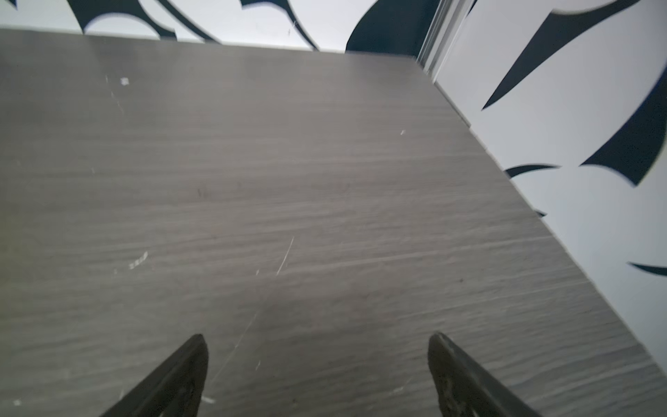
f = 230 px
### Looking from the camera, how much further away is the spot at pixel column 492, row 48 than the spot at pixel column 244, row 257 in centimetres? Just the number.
16.3

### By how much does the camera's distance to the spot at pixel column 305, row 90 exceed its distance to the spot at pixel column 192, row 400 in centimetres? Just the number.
20.9

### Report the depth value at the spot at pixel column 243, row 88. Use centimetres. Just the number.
27.4

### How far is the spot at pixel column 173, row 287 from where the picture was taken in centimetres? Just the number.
13.7

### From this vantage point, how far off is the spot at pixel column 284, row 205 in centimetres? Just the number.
18.3

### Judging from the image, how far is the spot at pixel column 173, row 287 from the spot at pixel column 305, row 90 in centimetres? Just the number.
24.6

